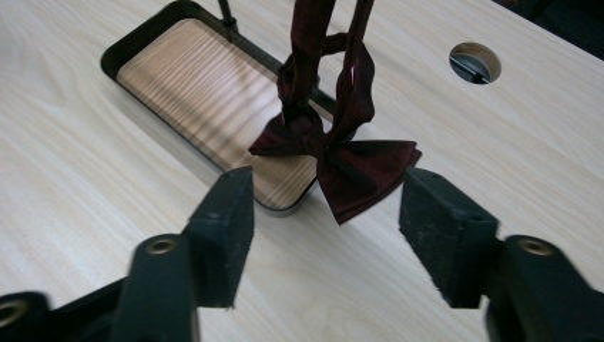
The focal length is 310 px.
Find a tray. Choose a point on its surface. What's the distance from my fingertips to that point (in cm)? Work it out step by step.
Where the fingertips would meet: pixel (325, 188), depth ≈ 11.2 cm
Tray: pixel (187, 66), depth ≈ 27.2 cm
Forward = object depth − fingertip depth = 27.2 − 11.2 = 16.0 cm
Right of the fingertips ≈ -10.9 cm
Down from the fingertips ≈ -9.8 cm
Straight-line distance = √(forward² + right² + down²) = √(16.0² + (-10.9)² + (-9.8)²) = 21.7 cm
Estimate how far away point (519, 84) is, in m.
0.28
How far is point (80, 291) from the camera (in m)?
0.21
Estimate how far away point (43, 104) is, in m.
0.27
